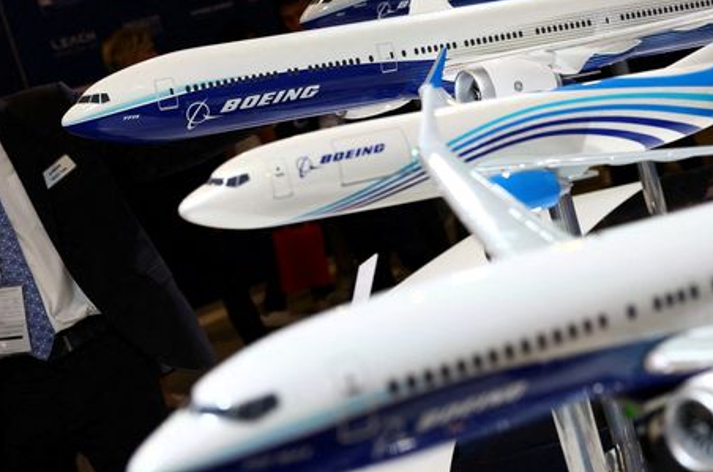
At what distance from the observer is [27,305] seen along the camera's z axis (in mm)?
4849

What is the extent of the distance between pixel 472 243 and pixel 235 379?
460 cm

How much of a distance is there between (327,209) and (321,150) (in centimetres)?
17

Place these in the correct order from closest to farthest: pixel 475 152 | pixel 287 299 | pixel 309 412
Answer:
pixel 309 412 → pixel 475 152 → pixel 287 299

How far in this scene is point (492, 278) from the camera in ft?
8.09

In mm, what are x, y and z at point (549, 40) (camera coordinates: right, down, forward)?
(659, -668, 4512)

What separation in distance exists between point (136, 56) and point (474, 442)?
8.75ft

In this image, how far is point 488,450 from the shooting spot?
627 cm

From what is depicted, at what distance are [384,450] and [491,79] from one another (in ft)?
6.36

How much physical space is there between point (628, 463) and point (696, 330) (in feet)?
7.65

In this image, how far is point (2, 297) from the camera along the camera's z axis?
15.8 ft

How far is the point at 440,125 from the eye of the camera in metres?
3.68

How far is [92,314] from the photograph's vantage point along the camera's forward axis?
16.1 feet

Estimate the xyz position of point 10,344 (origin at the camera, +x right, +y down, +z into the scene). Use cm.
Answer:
(-123, 39, 484)

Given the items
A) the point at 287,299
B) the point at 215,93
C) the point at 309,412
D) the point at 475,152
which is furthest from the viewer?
the point at 287,299

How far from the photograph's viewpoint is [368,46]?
14.7ft

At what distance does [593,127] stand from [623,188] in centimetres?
400

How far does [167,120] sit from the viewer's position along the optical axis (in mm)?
4387

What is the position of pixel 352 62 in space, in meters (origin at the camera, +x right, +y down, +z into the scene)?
(-0.01, -0.58, 4.46)

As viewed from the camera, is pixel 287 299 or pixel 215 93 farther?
pixel 287 299

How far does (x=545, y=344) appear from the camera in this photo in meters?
2.41

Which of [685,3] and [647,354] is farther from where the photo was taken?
[685,3]

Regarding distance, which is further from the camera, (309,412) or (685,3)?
(685,3)
